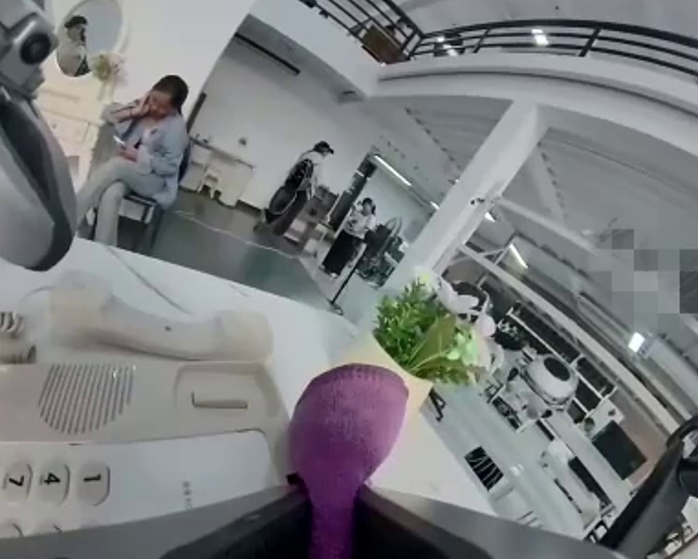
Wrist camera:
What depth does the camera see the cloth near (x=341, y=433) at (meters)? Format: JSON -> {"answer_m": 0.09}
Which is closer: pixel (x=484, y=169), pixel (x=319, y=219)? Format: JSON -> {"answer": "pixel (x=484, y=169)"}
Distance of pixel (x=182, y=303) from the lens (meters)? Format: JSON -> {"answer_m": 0.31}
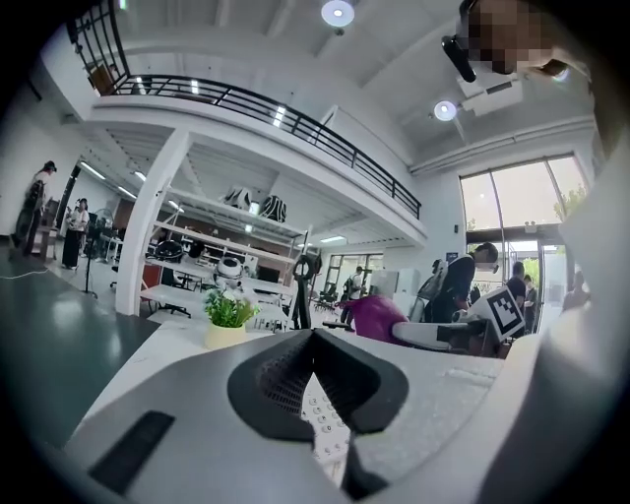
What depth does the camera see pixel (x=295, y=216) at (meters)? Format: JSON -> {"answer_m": 4.00}
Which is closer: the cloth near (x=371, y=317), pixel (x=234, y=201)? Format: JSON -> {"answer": "cloth near (x=371, y=317)"}
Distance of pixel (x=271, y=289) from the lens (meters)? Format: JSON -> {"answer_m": 1.94}
